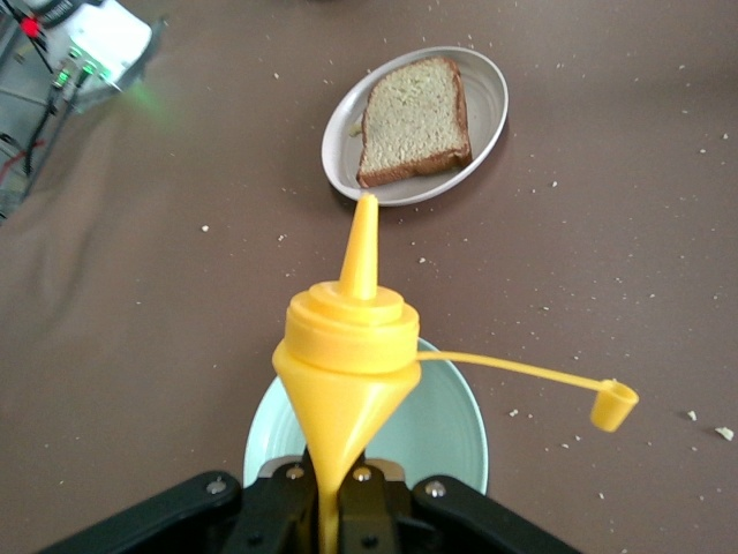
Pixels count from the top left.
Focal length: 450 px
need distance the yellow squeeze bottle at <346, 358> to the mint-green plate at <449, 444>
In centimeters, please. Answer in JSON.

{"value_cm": 23.5}

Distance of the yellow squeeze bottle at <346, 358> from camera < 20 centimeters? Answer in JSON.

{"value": true}

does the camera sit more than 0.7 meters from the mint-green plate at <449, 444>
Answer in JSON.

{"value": false}

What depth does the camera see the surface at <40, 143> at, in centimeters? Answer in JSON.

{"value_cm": 87.7}

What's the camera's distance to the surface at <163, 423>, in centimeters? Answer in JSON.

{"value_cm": 45.1}

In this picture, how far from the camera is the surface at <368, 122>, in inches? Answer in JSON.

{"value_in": 18.7}

